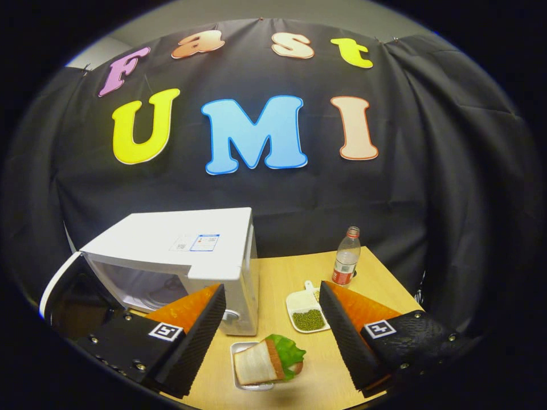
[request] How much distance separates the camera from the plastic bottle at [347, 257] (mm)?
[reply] Roughly 417 mm.
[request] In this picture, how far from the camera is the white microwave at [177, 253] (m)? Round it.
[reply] Roughly 0.28 m.
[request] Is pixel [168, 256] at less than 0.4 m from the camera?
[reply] Yes.
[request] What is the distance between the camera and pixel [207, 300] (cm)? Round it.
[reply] Roughly 11 cm.
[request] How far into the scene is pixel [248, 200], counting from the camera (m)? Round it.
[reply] Roughly 0.60 m.
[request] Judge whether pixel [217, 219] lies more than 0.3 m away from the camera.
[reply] Yes.
